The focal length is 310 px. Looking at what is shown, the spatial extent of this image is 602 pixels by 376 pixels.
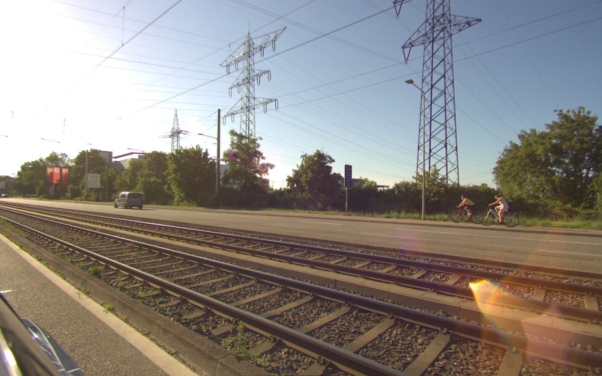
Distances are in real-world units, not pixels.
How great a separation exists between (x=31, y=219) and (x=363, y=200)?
2360cm

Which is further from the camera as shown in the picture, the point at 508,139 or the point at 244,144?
the point at 244,144

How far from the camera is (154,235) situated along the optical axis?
39.7 feet

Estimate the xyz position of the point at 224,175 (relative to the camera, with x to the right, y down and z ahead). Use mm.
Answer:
(-8931, -1305, 38637)

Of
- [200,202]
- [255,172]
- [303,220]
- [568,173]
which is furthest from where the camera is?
[200,202]

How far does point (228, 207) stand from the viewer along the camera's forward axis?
35.1 m

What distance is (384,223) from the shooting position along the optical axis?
18787 mm

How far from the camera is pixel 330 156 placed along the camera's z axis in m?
29.1

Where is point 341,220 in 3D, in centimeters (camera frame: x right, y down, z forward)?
(307, 222, 2109)

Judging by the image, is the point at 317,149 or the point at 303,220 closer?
the point at 303,220

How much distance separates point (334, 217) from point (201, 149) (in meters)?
25.1

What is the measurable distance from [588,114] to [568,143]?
369 cm

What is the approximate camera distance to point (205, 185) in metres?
40.6

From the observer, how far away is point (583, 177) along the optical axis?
72.7 feet

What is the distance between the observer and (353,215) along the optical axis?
24329mm

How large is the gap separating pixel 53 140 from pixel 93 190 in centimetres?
6165

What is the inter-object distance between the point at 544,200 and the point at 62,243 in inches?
1231

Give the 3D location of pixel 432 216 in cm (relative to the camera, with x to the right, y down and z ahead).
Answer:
(910, 189, 2089)

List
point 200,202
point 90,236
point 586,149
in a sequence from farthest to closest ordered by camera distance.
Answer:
point 200,202
point 586,149
point 90,236

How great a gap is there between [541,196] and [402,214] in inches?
506

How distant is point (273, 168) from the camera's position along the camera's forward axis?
1532 inches

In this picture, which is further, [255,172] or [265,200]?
[255,172]

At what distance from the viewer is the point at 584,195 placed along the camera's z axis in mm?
21203
